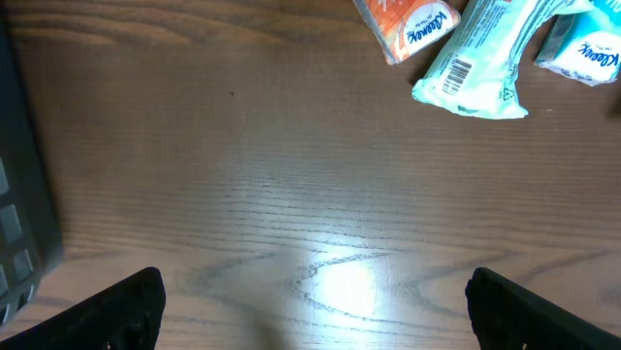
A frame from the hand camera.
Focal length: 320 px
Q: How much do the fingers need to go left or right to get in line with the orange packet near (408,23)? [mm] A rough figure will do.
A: 65 millimetres to the right
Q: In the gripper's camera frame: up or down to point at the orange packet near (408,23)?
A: up
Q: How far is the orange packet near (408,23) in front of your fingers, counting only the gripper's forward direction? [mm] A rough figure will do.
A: approx. 163 millimetres
